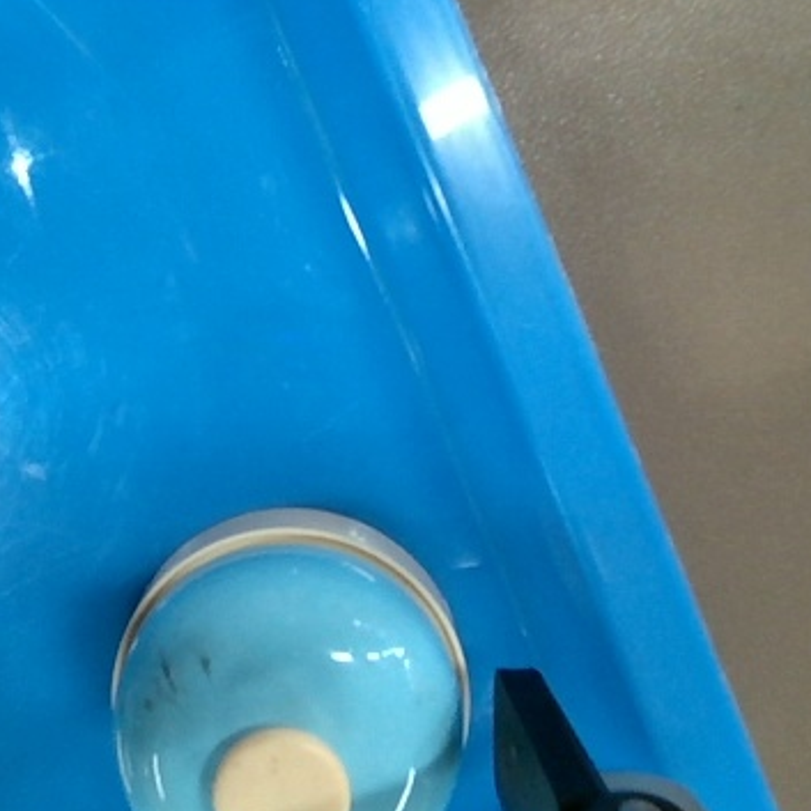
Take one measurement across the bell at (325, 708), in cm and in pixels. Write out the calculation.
Physical span: about 5.9 cm
Edges: (111, 708), (469, 708)
Apparent span = 469 - 111 = 358 px
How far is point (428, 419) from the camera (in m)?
0.164
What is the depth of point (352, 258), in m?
0.162
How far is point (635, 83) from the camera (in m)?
0.161
